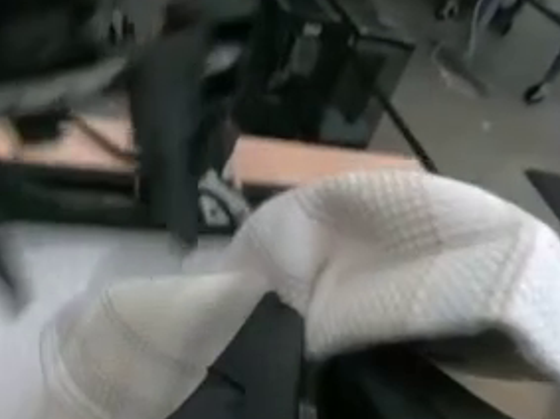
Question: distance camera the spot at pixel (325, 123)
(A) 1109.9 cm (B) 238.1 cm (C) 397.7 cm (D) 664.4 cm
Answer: (B)

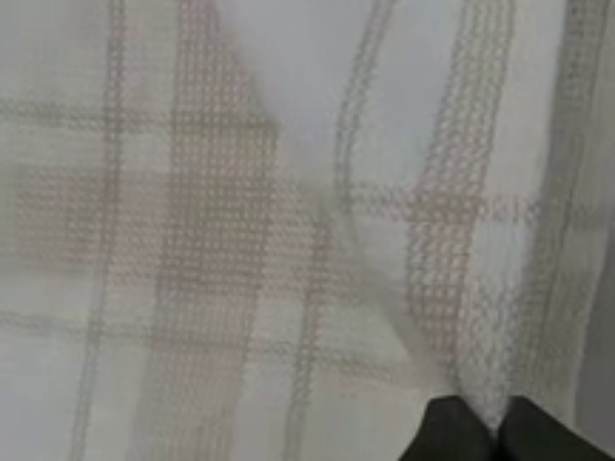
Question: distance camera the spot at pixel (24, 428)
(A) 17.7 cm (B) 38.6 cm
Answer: (A)

